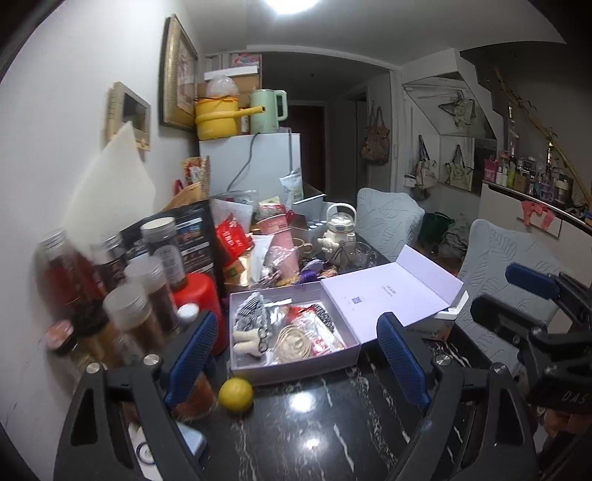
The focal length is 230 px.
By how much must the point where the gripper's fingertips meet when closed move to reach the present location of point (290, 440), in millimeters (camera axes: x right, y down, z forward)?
(-6, 249, 119)

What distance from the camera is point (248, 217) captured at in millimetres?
679

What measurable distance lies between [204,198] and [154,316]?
293mm

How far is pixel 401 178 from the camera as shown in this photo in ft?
6.391

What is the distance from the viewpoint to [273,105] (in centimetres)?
99.6

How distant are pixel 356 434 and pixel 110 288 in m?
0.439

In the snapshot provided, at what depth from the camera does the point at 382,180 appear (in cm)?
226.0

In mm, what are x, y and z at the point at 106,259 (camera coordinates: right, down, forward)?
(-275, 14, 247)

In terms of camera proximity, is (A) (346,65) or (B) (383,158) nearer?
(A) (346,65)

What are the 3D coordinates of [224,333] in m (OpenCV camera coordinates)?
(-0.143, 0.169, 0.423)

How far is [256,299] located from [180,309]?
17.6 centimetres

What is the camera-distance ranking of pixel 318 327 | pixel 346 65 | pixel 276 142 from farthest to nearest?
1. pixel 346 65
2. pixel 276 142
3. pixel 318 327

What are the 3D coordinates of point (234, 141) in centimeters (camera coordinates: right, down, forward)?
(-29.5, -53.5, 100.5)

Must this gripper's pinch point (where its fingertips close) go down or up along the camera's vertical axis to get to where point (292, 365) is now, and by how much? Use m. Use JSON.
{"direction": "down", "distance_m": 0.153}

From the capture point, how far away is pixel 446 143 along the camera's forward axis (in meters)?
1.899

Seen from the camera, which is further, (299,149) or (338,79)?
(338,79)

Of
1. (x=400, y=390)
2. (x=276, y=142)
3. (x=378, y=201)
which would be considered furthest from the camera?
(x=276, y=142)

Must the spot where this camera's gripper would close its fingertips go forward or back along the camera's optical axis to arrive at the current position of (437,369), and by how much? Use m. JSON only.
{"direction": "back", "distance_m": 0.068}

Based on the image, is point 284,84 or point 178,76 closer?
point 178,76

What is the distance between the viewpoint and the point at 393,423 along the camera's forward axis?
10.06 inches

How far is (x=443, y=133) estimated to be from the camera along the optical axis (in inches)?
72.61

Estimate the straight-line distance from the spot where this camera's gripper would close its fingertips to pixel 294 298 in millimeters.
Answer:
427

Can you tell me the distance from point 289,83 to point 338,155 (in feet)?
4.999

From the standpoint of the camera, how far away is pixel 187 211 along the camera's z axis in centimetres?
42.8

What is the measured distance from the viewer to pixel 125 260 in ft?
0.919

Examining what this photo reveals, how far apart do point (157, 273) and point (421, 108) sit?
2.523 metres

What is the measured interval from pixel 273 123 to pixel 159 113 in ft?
1.934
